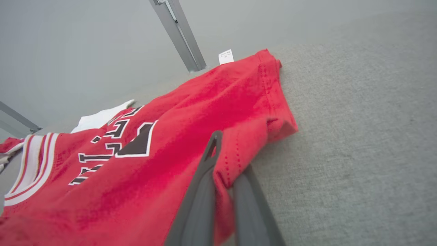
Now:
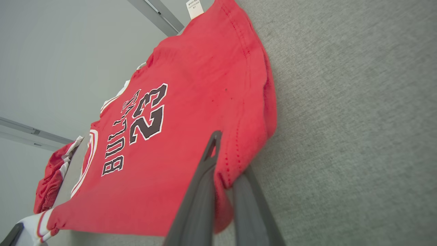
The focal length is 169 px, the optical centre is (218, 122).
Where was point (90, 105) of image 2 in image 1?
[64, 91]
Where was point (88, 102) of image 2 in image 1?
[62, 87]
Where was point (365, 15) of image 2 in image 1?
out of view
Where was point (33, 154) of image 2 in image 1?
out of view
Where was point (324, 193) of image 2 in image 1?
out of view
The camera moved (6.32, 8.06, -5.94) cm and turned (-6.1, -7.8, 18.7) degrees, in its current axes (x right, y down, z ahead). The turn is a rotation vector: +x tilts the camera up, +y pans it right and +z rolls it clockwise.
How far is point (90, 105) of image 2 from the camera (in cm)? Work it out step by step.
Same point in image 1: (64, 91)
Lens distortion: too large to triangulate
Depth by eye: about 86.3 cm
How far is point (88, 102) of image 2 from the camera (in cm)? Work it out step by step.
Same point in image 1: (62, 87)
Lens distortion: too large to triangulate
Depth by eye: about 84.7 cm
